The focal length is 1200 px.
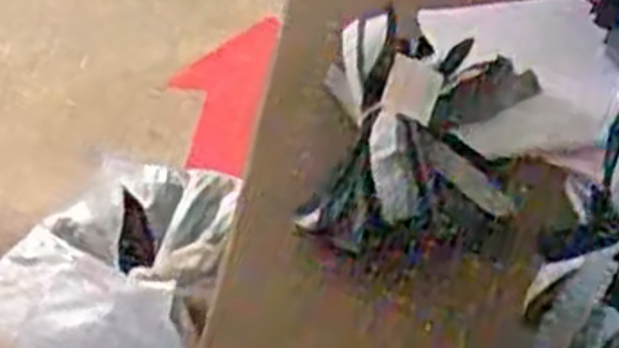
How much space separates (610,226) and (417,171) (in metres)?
0.21

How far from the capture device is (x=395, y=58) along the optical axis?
0.87 m

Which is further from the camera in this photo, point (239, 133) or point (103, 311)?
point (239, 133)

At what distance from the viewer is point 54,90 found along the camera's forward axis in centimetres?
237.3

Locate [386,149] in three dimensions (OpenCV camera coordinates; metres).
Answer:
(0.052, -0.016, 0.814)

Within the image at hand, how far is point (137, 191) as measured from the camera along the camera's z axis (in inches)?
52.57

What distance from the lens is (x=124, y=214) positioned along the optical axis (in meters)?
1.33

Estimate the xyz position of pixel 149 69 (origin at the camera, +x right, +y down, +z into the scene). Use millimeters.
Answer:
(-309, -203, 2330)

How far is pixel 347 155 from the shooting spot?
33.68 inches

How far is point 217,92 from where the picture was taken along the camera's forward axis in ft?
7.56

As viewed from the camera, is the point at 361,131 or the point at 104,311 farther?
the point at 361,131

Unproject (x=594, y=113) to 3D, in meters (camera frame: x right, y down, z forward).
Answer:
(0.205, -0.043, 0.873)

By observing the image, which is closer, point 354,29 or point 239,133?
point 354,29

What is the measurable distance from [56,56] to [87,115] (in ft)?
0.44

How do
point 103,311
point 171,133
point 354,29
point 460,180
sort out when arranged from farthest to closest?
point 171,133, point 354,29, point 460,180, point 103,311

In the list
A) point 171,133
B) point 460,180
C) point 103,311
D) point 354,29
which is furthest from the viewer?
point 171,133

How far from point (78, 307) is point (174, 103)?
1597 mm

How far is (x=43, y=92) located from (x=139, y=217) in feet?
3.66

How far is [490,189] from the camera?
817 mm

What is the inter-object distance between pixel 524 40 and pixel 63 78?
5.245 ft

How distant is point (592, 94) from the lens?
0.88 metres

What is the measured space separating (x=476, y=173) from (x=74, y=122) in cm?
160.3

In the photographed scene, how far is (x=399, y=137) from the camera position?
33.22 inches
